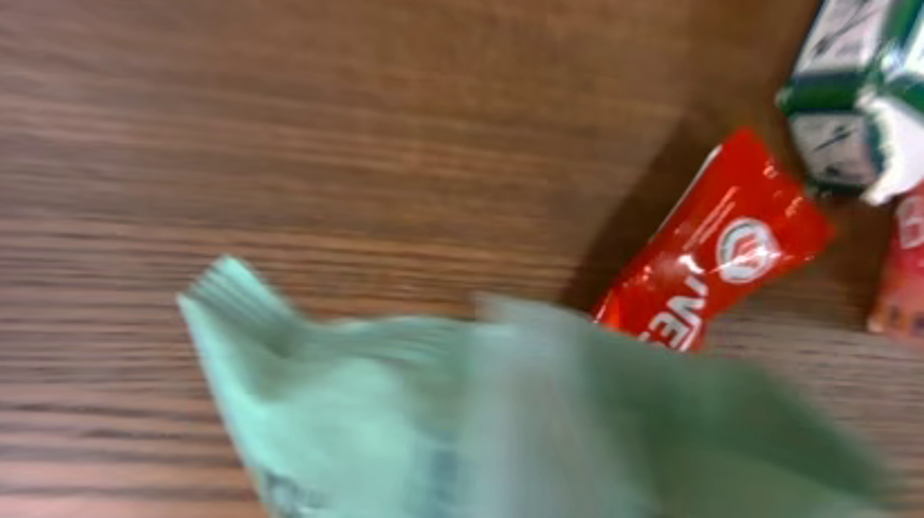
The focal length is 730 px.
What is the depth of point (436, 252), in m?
0.15
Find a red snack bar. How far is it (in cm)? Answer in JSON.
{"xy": [743, 229], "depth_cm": 15.3}
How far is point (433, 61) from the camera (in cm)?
14.4
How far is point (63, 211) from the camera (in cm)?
13.5
